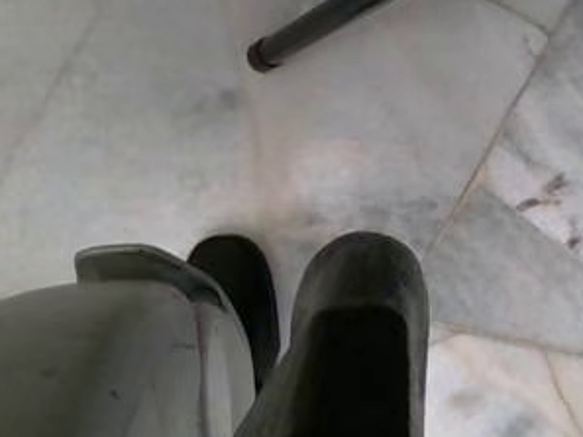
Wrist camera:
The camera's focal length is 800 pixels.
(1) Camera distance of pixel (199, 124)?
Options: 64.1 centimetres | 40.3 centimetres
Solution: 64.1 centimetres
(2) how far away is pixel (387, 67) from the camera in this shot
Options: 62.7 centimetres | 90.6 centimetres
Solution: 62.7 centimetres
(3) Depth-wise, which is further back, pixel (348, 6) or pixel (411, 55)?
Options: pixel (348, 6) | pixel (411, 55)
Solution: pixel (411, 55)
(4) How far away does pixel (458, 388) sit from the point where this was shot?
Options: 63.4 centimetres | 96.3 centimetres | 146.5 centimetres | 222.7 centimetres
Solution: 63.4 centimetres
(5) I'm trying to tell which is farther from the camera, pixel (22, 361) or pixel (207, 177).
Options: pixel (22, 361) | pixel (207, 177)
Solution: pixel (207, 177)
